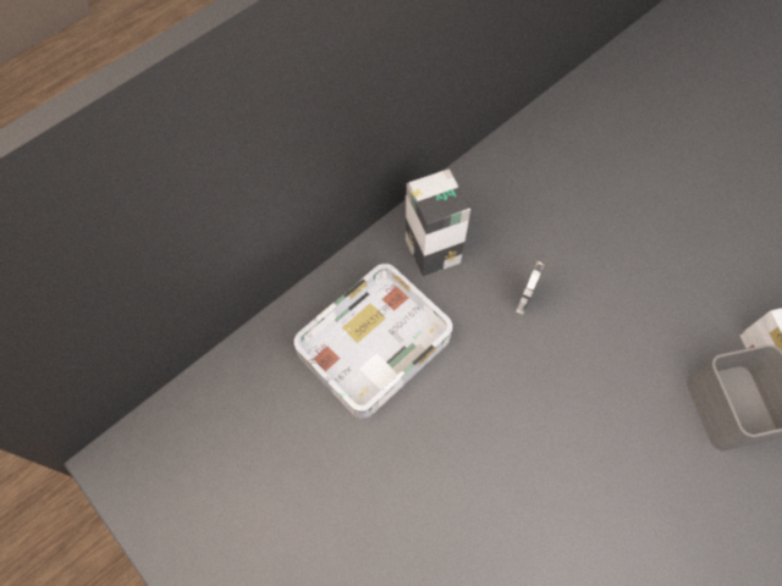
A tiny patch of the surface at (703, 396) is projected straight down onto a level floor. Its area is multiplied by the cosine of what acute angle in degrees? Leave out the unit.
90
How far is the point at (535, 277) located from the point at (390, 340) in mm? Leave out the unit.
180
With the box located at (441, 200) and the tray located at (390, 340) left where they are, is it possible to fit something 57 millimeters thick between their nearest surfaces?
no
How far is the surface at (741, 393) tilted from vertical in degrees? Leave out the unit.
90
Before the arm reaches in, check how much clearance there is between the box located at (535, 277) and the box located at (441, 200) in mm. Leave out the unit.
85
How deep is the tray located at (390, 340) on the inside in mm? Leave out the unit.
28
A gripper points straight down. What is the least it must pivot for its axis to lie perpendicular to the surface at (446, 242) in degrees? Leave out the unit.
90
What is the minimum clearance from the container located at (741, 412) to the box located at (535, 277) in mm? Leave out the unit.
197
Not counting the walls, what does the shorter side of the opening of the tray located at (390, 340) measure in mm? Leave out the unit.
108
